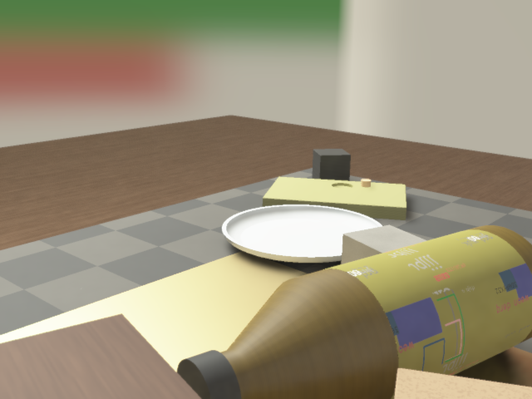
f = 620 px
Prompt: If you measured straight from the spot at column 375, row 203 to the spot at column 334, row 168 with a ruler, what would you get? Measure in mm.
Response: 120

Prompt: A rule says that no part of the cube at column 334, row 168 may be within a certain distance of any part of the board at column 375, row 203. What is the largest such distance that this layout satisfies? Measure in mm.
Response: 20

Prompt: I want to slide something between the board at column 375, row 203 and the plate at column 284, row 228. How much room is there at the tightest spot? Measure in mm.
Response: 13

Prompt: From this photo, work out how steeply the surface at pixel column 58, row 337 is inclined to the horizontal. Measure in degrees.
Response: 0

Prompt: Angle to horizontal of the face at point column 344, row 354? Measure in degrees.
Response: 68

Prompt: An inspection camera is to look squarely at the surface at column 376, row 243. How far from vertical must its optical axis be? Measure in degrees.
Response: 0

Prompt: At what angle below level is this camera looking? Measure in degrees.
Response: 16

